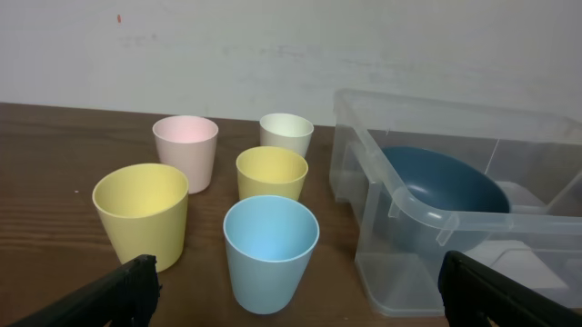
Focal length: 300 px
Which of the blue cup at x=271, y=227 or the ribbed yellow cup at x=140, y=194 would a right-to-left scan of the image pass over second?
the ribbed yellow cup
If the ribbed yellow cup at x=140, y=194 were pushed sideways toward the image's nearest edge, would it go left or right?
left
